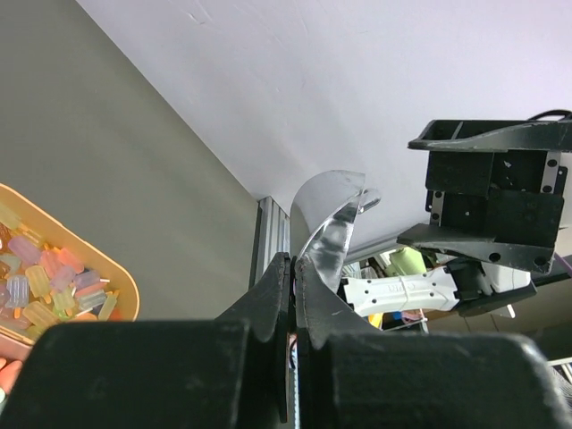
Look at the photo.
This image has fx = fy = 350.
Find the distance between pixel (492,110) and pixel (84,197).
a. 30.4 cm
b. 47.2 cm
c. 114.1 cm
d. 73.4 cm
d
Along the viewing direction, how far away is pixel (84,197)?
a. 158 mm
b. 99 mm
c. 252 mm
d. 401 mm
d
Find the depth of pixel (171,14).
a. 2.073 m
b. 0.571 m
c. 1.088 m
b
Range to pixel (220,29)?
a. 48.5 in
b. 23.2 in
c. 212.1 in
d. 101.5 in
b
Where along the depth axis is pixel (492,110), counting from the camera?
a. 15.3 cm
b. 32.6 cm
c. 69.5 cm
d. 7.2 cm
c
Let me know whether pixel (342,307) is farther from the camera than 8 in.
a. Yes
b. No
b
